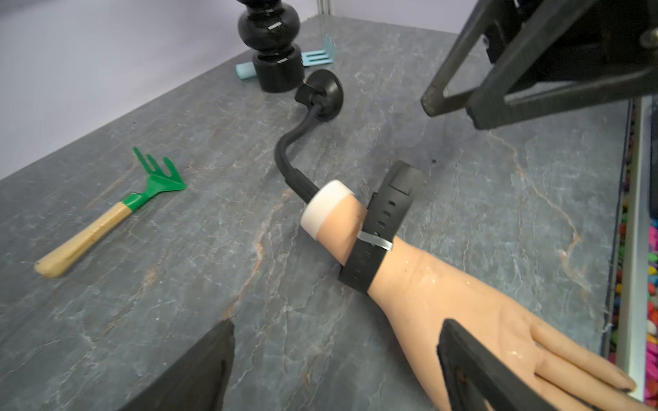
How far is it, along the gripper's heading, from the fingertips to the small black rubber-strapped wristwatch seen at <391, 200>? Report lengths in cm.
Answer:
Around 6.6 centimeters to go.
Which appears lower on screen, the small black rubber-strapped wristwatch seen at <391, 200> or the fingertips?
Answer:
The fingertips are lower in the photo.
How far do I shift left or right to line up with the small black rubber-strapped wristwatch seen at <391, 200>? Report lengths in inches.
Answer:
1.5 inches right, approximately.
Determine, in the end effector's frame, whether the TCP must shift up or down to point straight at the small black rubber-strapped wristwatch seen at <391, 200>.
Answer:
You'd move up.
